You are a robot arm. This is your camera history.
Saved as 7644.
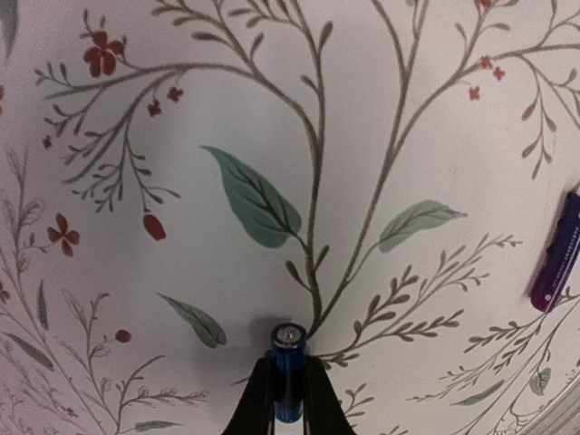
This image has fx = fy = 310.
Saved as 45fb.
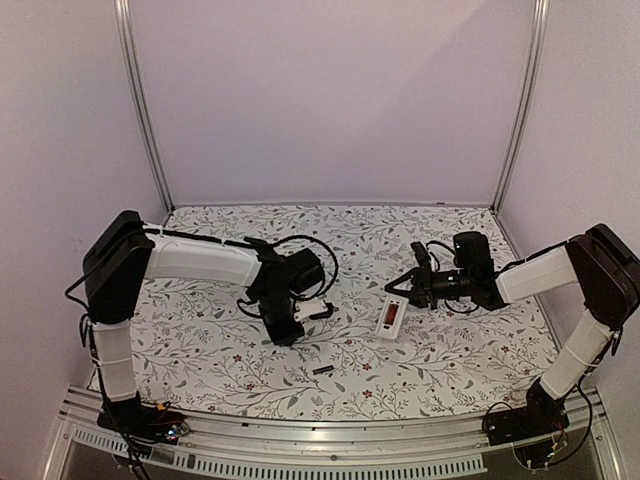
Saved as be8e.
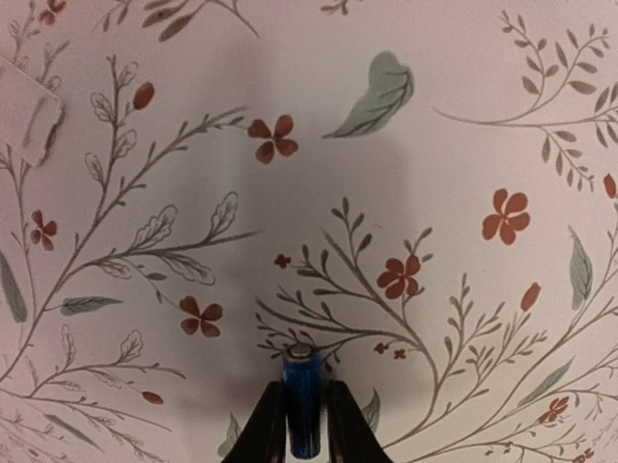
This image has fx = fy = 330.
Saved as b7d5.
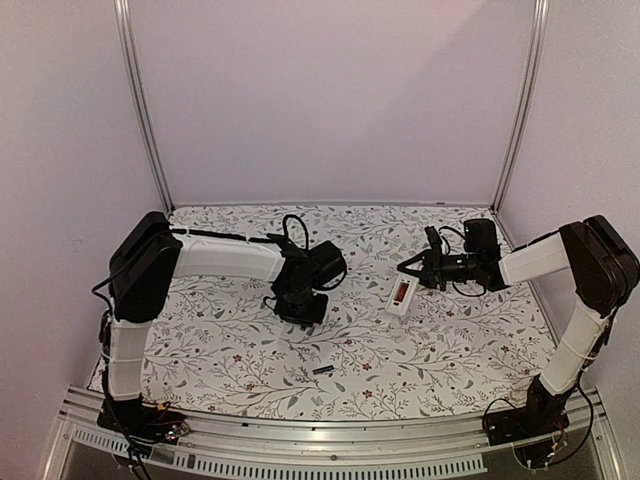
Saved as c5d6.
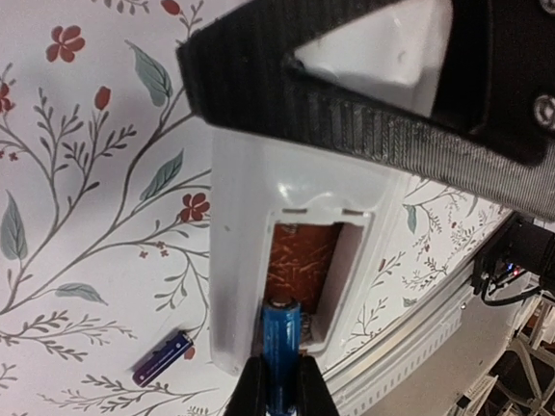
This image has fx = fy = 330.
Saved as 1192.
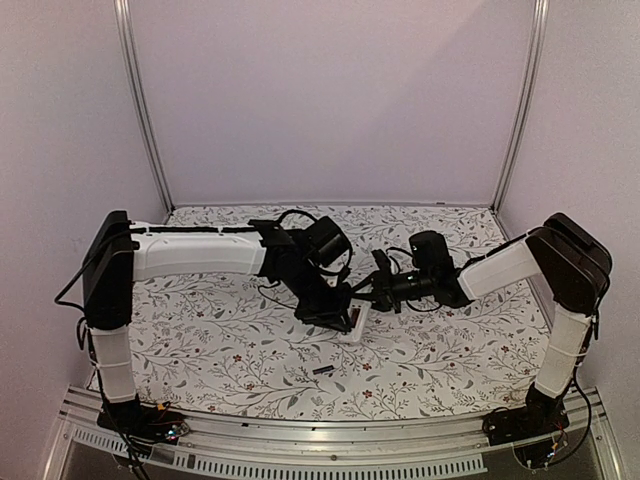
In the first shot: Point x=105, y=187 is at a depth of 0.08 m.
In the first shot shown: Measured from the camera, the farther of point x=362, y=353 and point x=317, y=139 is point x=362, y=353.
